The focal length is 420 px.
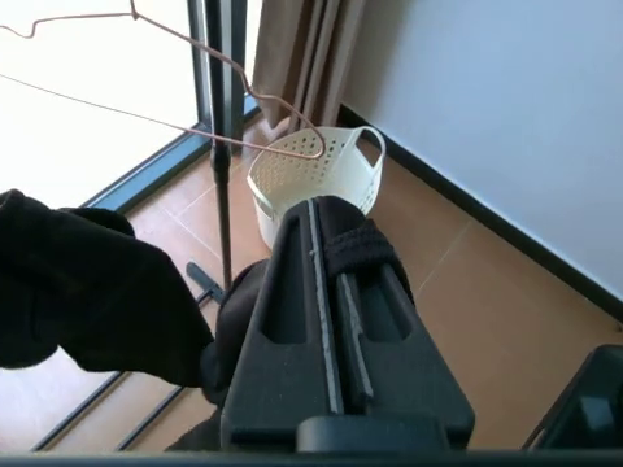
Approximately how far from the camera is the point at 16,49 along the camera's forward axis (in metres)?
1.014

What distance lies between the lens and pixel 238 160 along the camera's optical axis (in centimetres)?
176.0

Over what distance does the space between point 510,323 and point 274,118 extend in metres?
1.199

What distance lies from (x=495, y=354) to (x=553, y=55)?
3.122ft

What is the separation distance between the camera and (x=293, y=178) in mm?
1585

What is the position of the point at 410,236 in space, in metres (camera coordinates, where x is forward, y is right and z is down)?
(1.687, 0.387, 0.013)

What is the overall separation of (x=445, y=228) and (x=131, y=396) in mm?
1289

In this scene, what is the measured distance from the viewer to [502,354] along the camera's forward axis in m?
1.476

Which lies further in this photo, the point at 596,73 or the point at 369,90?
the point at 369,90

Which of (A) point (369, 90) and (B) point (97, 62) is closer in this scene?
(B) point (97, 62)

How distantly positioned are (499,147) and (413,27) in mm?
501

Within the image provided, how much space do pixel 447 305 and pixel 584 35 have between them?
909 mm

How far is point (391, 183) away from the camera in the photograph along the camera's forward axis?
71.36 inches

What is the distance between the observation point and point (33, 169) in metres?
1.260

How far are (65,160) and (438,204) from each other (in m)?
1.406

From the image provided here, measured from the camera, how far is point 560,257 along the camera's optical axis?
162.3 cm

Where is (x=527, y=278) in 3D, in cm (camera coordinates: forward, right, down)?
(164.9, 82.0, 17.1)

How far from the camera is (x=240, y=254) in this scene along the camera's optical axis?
154.1 centimetres

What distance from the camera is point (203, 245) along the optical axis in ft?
5.047

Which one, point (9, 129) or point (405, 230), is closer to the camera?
point (9, 129)

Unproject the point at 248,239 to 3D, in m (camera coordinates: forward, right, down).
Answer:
(1.574, -0.237, 0.022)
